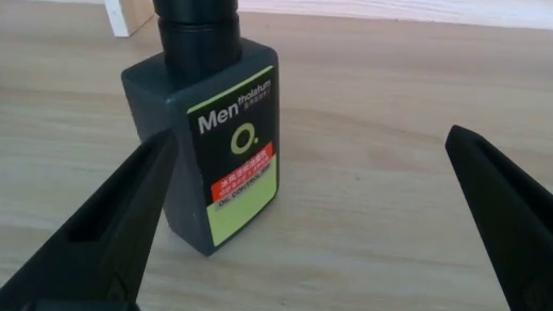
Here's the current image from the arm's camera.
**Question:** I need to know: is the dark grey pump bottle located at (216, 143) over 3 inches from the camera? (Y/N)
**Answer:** Y

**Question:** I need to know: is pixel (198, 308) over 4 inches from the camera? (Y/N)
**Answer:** Y

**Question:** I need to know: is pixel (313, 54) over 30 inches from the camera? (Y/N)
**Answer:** N

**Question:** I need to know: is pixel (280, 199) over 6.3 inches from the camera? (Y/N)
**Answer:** Y

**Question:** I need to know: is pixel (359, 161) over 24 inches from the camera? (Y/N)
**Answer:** N

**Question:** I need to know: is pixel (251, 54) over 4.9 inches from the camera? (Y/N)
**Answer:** Y

